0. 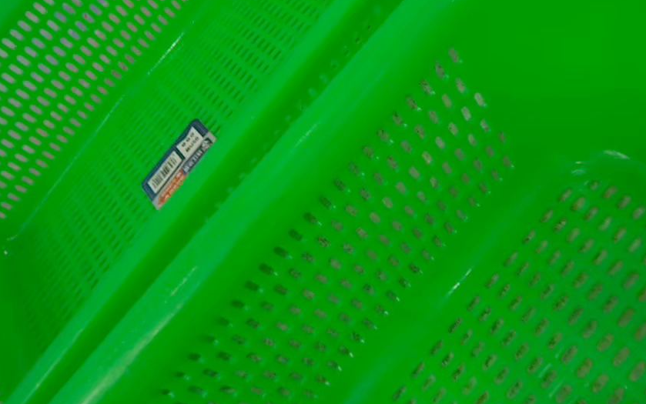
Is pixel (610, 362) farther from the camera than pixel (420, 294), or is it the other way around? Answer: pixel (420, 294)
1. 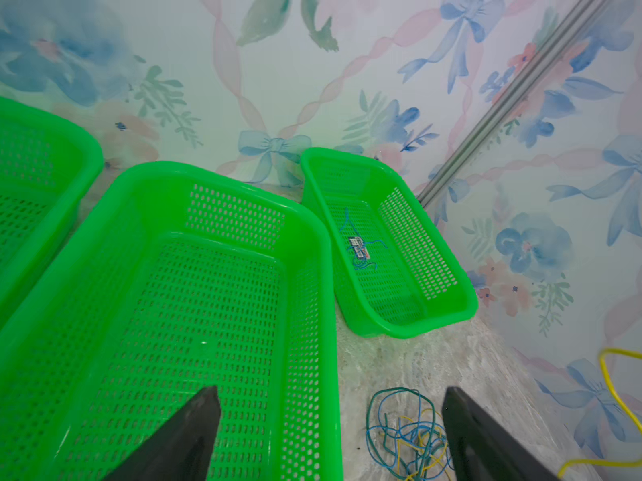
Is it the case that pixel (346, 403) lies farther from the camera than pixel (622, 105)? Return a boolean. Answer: false
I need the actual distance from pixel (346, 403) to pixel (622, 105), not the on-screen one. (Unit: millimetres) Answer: 688 mm
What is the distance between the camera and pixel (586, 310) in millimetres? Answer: 511 mm
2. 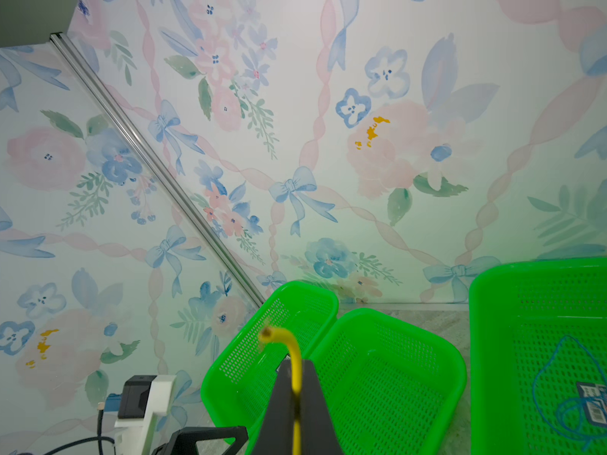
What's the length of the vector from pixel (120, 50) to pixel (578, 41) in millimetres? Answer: 857 mm
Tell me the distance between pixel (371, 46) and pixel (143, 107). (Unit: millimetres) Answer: 623 mm
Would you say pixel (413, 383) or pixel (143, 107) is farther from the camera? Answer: pixel (143, 107)
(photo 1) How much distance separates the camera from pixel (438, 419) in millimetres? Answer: 397 mm
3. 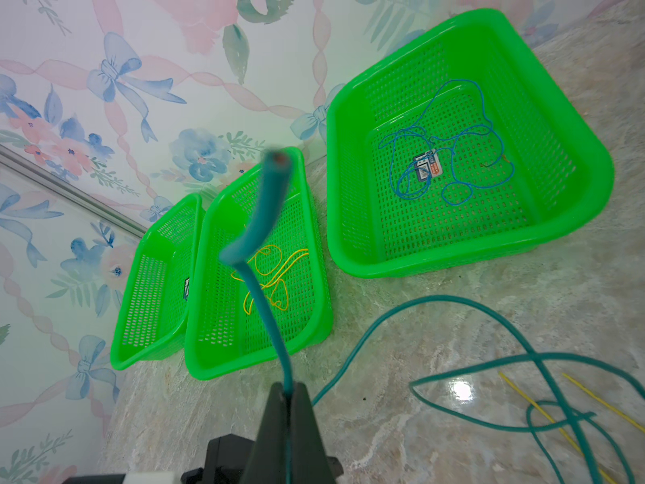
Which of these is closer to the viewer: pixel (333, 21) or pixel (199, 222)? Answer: pixel (333, 21)
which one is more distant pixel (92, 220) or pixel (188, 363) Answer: pixel (92, 220)
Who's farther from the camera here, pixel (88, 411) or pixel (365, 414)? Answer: pixel (88, 411)
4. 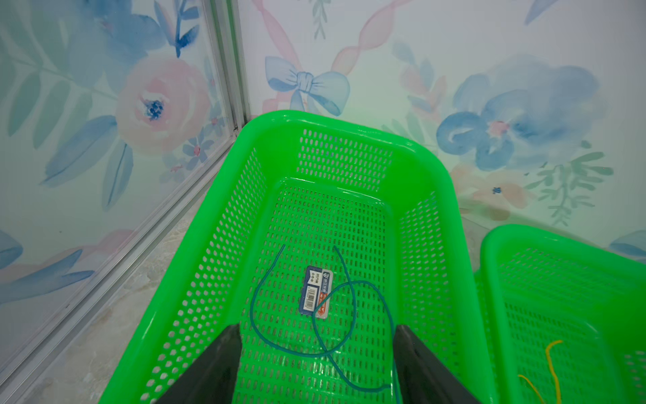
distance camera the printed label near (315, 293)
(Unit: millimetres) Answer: 277 mm
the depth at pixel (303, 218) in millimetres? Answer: 327 mm
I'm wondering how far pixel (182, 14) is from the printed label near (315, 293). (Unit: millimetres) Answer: 361 mm
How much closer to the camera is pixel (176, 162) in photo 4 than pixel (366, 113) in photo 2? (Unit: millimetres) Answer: 103 mm
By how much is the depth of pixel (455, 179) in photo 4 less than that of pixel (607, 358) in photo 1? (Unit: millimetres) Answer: 124 mm
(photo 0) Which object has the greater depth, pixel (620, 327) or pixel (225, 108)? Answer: pixel (225, 108)
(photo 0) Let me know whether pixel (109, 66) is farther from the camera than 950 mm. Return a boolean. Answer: false
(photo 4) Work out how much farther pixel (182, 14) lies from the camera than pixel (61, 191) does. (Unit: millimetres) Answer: 45 mm
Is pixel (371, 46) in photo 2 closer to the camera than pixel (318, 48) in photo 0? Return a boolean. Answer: false
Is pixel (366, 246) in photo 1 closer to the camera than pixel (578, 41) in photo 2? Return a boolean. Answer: false
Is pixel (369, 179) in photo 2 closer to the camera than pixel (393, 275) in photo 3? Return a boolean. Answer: false
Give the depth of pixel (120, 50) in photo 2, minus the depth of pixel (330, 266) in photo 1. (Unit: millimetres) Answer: 255 mm
